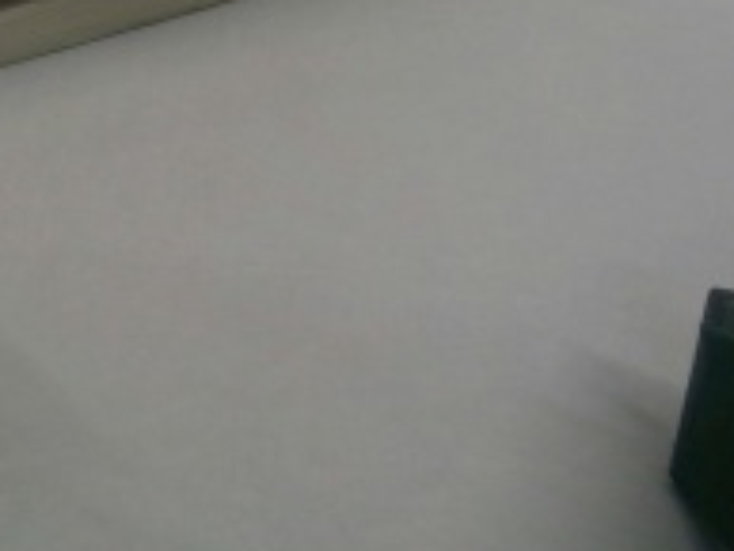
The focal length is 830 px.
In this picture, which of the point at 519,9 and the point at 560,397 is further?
the point at 519,9

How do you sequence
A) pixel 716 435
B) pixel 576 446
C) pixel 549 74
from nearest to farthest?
pixel 716 435 < pixel 576 446 < pixel 549 74

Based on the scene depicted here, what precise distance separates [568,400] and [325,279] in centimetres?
3.3

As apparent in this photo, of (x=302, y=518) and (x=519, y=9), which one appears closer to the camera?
(x=302, y=518)

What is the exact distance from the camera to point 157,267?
4.22 inches

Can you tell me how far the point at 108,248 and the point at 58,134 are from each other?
0.020 meters

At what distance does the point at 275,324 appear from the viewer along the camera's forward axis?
0.350 ft

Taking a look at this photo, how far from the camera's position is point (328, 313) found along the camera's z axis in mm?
109

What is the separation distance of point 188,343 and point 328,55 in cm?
5.1

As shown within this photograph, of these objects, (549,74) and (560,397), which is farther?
(549,74)

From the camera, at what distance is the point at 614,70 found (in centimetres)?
13.4

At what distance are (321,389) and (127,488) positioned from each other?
27 millimetres

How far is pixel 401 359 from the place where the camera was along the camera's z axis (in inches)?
4.23

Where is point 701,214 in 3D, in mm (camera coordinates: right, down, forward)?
(45, -8, 124)

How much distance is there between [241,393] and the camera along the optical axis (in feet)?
0.334

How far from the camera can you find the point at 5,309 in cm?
10.1

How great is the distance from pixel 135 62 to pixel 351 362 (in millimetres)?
56

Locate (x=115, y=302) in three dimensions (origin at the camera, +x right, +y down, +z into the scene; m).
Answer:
(-0.033, 0.003, 0.104)

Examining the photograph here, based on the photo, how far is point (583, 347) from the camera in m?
0.113

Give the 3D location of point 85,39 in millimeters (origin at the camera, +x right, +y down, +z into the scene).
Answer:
(-43, -36, 120)

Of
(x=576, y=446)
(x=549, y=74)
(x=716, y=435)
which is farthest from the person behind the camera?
(x=549, y=74)

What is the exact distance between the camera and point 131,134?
4.55 inches

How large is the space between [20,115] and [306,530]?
7.0 cm
